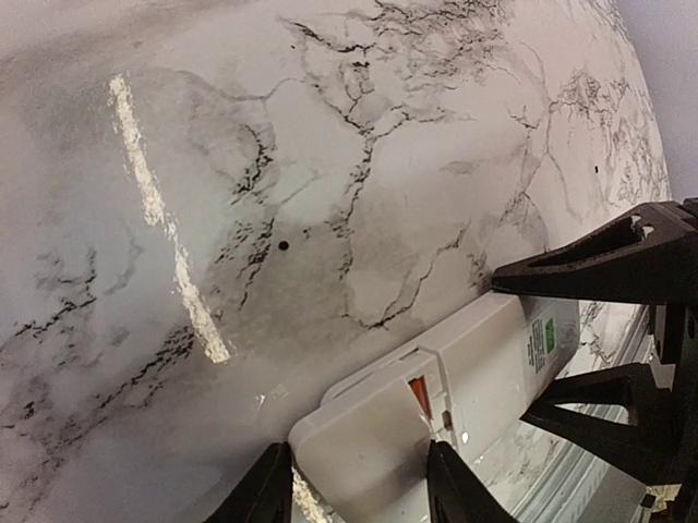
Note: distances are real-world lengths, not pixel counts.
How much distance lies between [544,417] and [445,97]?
13.7 cm

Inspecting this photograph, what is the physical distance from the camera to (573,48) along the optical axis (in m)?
0.217

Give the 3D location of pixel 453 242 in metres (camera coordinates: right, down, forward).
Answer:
(0.036, -0.010, 0.133)

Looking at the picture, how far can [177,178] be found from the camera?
0.269 feet

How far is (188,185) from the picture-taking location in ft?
0.274

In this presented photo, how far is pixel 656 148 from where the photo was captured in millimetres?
372

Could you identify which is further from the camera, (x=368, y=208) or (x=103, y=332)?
(x=368, y=208)

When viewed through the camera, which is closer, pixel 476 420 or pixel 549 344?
pixel 476 420

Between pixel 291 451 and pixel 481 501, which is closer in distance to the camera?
pixel 481 501

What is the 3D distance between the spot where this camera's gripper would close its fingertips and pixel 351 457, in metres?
0.007

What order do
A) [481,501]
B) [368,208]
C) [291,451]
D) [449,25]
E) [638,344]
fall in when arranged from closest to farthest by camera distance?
[481,501] < [291,451] < [368,208] < [449,25] < [638,344]

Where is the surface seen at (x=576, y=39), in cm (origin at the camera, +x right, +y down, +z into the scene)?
(18.1, -18.9, 22.4)

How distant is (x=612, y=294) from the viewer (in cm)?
9.7

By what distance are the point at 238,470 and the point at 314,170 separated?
8.8 centimetres

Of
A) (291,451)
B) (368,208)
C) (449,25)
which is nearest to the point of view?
(291,451)

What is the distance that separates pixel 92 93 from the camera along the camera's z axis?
0.068 m

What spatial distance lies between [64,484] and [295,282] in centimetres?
8.6

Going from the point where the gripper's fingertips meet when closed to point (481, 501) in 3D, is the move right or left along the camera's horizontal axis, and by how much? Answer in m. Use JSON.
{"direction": "right", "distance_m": 0.024}

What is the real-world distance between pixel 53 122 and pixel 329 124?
0.078 meters

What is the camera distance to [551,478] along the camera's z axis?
19.4 centimetres

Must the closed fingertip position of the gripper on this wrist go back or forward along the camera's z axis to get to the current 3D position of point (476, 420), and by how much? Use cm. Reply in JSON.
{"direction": "forward", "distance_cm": 2.4}

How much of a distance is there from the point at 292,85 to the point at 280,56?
1.1 cm

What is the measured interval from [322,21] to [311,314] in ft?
0.311

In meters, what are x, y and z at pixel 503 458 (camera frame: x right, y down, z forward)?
(0.074, 0.094, 0.158)

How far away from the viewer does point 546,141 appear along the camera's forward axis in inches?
6.98

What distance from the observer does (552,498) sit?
198mm

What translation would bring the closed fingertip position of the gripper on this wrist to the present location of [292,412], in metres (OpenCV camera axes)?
(-0.019, -0.012, 0.006)
